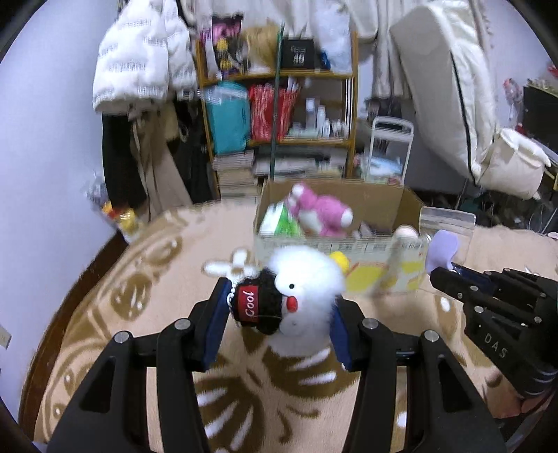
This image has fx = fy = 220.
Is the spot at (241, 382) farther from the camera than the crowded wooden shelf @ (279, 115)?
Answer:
No
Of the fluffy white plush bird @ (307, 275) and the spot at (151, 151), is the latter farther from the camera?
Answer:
Yes
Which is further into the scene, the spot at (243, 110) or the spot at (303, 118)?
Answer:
The spot at (303, 118)
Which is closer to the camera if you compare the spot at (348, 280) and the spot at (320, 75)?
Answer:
The spot at (348, 280)
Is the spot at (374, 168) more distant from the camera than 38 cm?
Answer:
Yes
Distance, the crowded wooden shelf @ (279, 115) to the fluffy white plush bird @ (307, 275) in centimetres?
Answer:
91.0 cm
